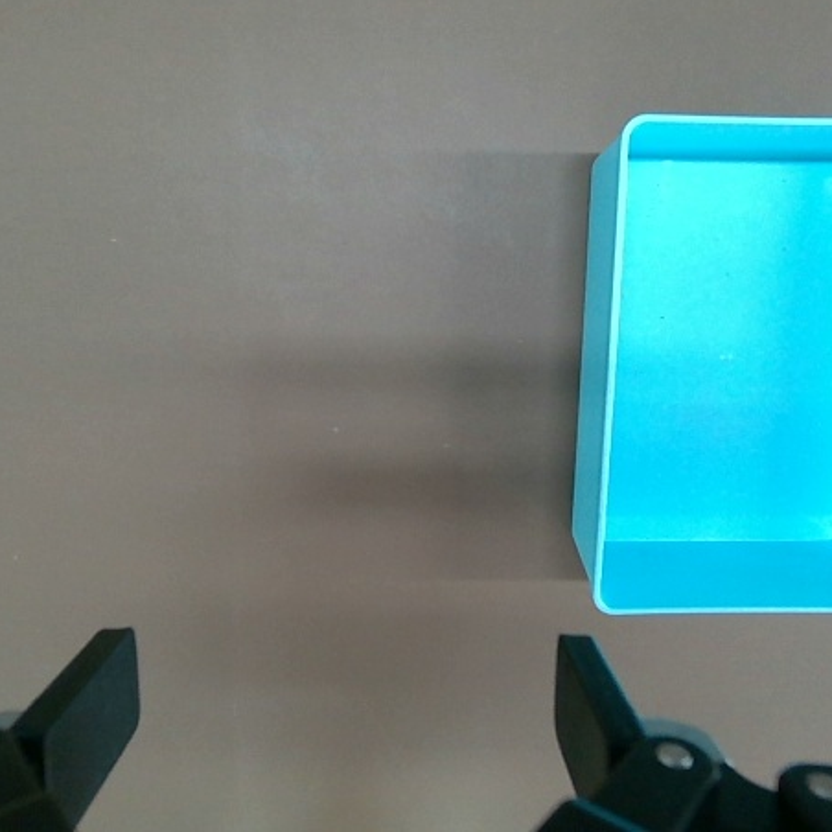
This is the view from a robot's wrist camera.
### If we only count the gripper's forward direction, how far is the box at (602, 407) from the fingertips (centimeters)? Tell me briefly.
About 29.7 cm, forward only.

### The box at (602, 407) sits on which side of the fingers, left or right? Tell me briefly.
My answer: right.

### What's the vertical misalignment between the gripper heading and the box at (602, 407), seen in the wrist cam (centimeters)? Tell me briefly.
Looks like 1.6 cm up.

